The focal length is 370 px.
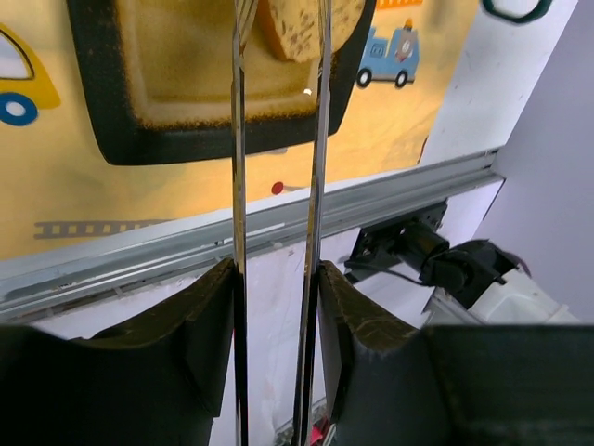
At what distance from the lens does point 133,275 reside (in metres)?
0.296

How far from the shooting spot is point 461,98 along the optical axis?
0.453m

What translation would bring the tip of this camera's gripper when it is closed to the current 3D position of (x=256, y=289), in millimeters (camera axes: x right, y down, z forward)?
(-32, 54, 260)

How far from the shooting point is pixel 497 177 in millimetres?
682

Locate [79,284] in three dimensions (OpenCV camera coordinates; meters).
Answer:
(-0.159, 0.044, 0.272)

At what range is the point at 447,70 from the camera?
1.326 ft

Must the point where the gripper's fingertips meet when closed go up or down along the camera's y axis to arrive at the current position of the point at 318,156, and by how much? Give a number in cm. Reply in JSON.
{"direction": "up", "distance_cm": 4.5}

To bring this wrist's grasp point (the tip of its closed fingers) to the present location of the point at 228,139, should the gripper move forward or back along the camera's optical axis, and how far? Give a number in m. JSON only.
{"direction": "forward", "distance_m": 0.108}

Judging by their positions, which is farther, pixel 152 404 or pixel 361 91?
pixel 361 91

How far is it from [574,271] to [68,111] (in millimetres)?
779

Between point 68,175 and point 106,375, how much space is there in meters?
0.218

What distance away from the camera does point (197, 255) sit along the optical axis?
0.326 metres

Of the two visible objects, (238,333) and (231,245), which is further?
(231,245)

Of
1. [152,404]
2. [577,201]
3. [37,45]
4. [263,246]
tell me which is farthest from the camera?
[577,201]

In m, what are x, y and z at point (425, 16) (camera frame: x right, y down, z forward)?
(0.126, -0.196, 0.336)

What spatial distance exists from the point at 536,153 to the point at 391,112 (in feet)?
1.347

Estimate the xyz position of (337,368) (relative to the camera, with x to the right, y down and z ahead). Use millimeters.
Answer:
(10, 31, 79)

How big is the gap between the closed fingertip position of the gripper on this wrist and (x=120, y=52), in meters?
0.143

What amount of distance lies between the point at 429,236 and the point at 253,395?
0.359 metres

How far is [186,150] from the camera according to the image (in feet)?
0.796

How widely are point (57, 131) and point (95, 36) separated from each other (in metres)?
0.064

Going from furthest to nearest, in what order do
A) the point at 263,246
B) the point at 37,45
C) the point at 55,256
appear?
the point at 263,246
the point at 55,256
the point at 37,45

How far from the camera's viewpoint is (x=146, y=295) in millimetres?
315

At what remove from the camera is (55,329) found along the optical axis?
0.920ft

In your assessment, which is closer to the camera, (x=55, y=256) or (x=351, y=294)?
(x=351, y=294)

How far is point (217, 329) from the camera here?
0.108m

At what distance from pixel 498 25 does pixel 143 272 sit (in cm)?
46.5
